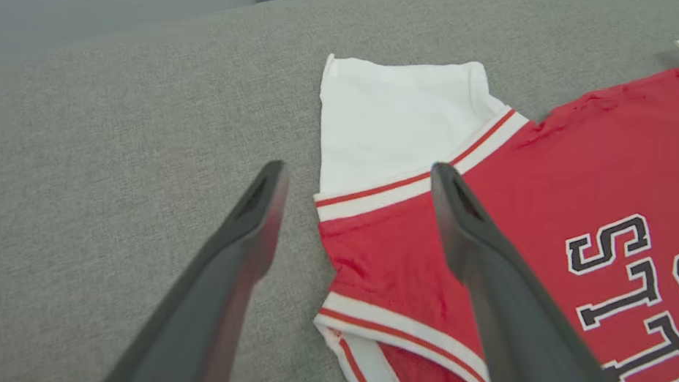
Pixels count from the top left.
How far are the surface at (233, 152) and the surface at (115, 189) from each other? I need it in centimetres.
7.5 cm

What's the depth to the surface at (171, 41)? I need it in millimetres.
286 mm

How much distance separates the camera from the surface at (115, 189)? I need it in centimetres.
22.3 cm

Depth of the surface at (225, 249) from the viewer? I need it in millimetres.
76 mm

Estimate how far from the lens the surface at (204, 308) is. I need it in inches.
2.6 in

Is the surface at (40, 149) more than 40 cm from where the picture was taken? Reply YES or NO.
NO

